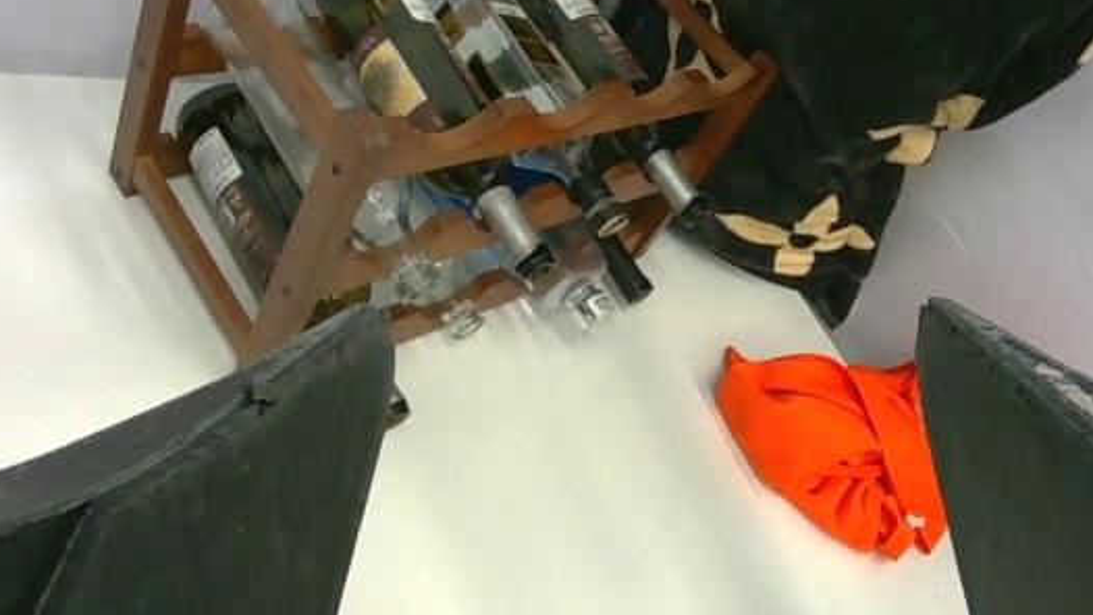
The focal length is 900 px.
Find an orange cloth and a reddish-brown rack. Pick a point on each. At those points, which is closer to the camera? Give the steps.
Orange cloth: at (821, 418), depth ~ 81.2 cm
Reddish-brown rack: at (370, 148), depth ~ 47.4 cm
Compare the depths: 47.4 < 81.2
Answer: reddish-brown rack
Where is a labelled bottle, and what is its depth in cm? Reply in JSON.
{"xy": [516, 65], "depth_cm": 72.6}
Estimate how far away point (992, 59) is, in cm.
70.5
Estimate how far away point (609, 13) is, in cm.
94.6
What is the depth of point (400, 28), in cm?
67.4
